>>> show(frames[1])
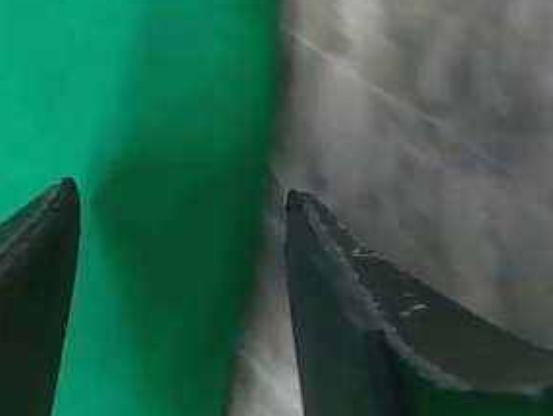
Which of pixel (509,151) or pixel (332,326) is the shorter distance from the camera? pixel (332,326)
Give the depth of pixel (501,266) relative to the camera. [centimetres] about 13.8 centimeters
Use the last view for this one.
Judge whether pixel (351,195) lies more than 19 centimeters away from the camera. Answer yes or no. no
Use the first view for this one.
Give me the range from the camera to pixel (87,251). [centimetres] about 16.2 centimeters
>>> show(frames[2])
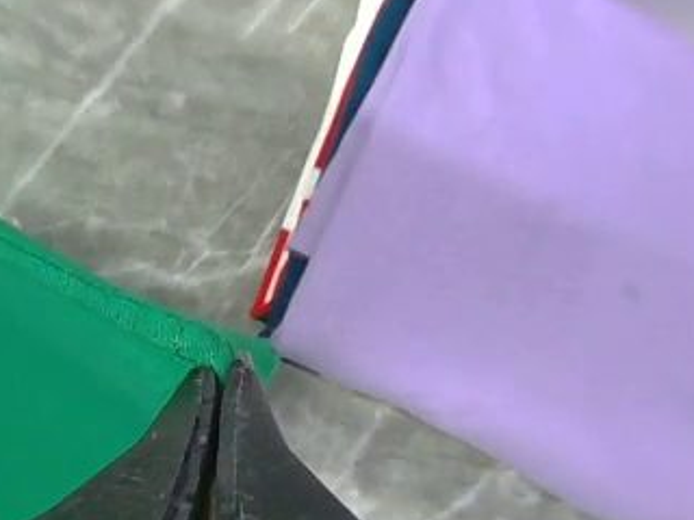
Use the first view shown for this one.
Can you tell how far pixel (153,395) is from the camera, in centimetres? about 16.1 centimeters
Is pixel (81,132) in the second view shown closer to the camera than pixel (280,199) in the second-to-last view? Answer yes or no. no
